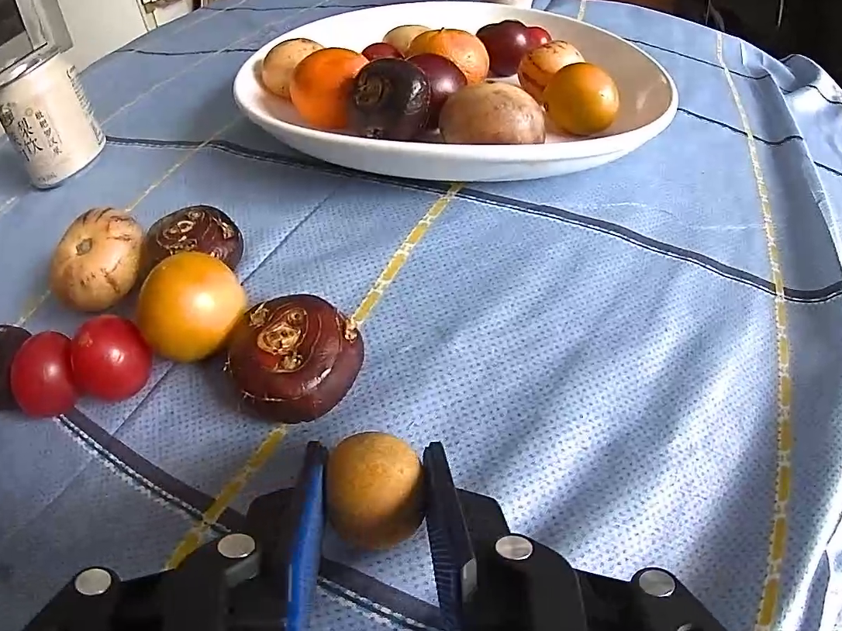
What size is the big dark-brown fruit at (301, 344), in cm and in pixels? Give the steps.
Real size ≈ 4.0 cm
Edges: (255, 413), (330, 303)
Size in pixels = √((330 − 255)² + (413 − 303)²) = 133 px
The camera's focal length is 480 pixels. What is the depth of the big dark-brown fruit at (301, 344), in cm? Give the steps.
Depth = focal length × real size / size in pixels = 480 × 4.0 / 133 = 14.4 cm
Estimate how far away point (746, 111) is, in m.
0.26
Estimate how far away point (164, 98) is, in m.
0.34
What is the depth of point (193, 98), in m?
0.32
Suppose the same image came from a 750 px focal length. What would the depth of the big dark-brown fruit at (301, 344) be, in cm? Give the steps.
Depth = focal length × real size / size in pixels = 750 × 4.0 / 133 = 22.6 cm
